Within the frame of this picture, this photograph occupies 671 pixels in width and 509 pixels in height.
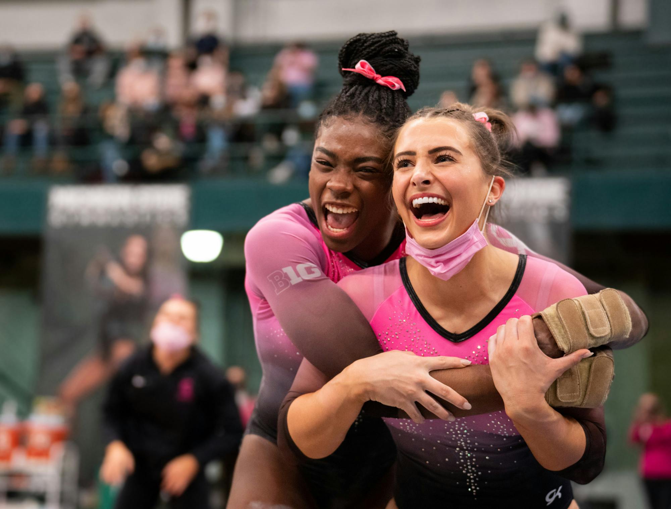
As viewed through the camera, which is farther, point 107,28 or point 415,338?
point 107,28

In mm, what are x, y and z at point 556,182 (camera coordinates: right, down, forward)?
(2583, -836, 9406)

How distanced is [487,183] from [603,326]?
24.2 inches

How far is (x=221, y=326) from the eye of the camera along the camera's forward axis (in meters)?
13.9

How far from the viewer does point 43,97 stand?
13914 mm

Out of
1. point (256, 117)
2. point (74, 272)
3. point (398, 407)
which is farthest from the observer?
point (256, 117)

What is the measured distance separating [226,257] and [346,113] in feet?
36.2

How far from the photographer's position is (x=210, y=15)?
1396 cm

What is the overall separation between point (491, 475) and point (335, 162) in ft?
3.70

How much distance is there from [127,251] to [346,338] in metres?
8.52

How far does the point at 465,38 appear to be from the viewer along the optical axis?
558 inches

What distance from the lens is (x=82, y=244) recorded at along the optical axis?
10.6 m

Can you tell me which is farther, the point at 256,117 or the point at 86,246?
the point at 256,117

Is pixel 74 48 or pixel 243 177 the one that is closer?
pixel 243 177

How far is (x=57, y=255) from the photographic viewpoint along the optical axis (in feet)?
34.8

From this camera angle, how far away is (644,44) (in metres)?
13.2

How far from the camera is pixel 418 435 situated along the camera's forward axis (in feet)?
8.47

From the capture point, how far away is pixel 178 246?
10414mm

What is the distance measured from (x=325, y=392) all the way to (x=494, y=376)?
48cm

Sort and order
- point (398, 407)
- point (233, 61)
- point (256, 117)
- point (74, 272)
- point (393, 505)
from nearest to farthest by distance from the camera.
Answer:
point (398, 407) < point (393, 505) < point (74, 272) < point (256, 117) < point (233, 61)

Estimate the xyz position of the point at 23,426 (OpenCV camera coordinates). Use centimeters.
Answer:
(-416, 230, 1075)

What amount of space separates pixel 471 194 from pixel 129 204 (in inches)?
352

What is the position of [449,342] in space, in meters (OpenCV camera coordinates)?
(0.35, 0.27, 2.44)
